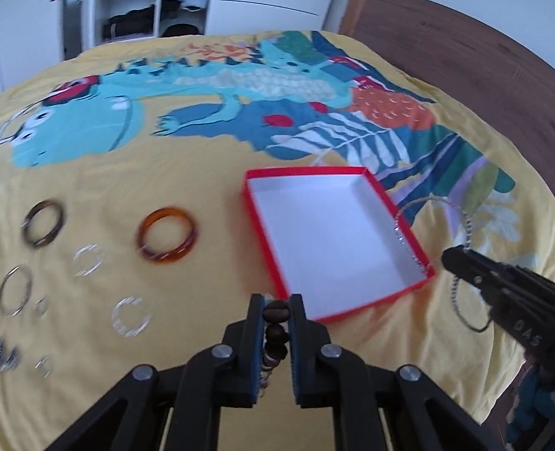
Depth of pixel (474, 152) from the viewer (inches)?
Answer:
It's about 17.3 inches away.
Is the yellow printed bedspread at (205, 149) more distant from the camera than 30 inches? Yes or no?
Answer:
No.
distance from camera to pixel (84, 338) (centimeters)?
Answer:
Its depth is about 18.8 centimeters.
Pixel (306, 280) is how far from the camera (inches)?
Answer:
Depth: 11.4 inches.
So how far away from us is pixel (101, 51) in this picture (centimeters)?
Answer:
Maybe 65.6 centimeters.
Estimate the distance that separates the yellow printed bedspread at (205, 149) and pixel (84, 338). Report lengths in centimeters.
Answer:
Somewhere around 32.0 centimeters.
